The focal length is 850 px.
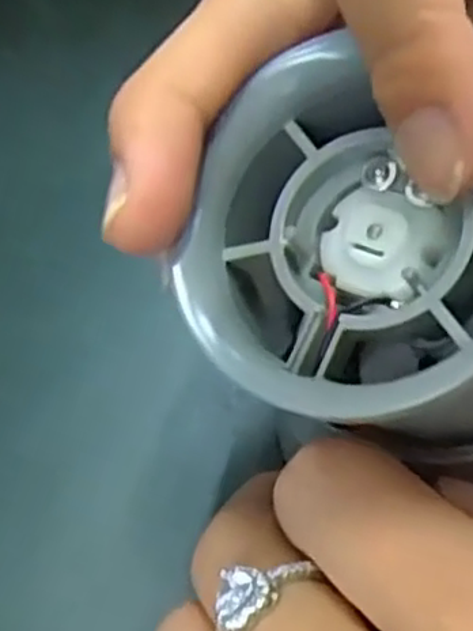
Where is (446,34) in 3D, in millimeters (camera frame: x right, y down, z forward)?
(26, -35, 103)

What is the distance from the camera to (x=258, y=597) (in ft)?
0.39

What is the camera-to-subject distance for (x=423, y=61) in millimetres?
104

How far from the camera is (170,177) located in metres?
0.12

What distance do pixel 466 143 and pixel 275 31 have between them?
0.04 meters

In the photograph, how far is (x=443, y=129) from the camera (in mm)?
106

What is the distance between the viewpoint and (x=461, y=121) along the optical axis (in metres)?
0.10

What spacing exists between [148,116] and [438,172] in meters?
0.04

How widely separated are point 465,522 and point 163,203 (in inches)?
2.31

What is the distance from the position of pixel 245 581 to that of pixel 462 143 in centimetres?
6.5

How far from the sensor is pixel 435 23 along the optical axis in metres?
0.10

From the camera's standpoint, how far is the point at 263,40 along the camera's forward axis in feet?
0.40

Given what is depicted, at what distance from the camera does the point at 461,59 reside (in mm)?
104

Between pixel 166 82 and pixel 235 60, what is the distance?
1.1 centimetres

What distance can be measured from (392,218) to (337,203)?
0.01 metres

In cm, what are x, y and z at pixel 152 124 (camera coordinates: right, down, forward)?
(-1.1, -2.6, 11.5)

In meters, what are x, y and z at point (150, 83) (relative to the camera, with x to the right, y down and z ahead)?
(-0.012, -0.032, 0.116)

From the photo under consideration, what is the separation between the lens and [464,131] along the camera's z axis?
105 millimetres
